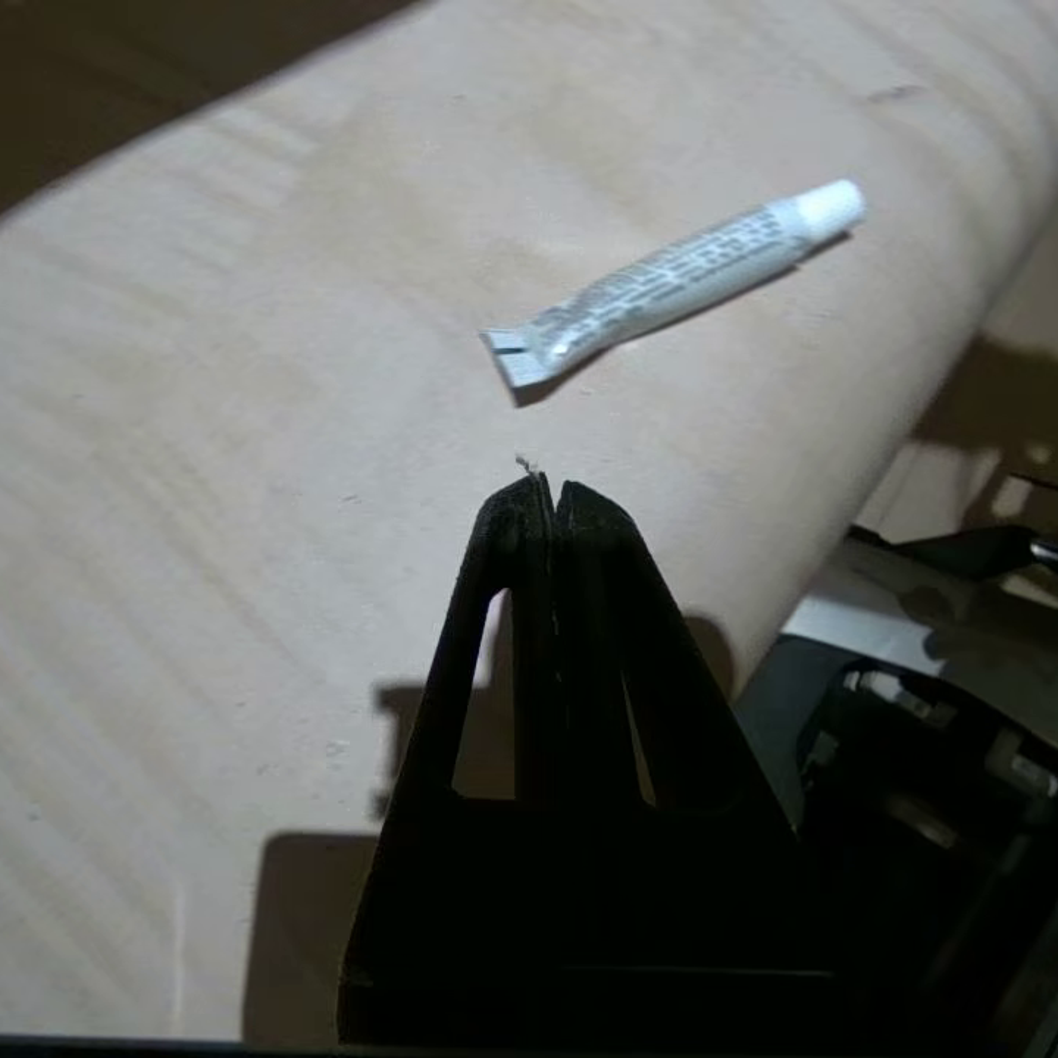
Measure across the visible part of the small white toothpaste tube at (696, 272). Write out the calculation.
True size ≈ 7.5 cm
Edges: (499, 363), (863, 197)
Size in the image = √((863 - 499)² + (363 - 197)²) = 400 px
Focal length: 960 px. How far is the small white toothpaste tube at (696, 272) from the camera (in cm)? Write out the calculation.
Depth = focal length · true size / size in the image = 960 · 7.5 / 400 = 18.0 cm
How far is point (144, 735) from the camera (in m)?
0.18
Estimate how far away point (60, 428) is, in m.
0.19
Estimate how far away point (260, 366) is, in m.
0.19
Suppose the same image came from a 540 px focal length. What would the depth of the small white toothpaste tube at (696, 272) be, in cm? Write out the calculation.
Depth = focal length · true size / size in the image = 540 · 7.5 / 400 = 10.1 cm
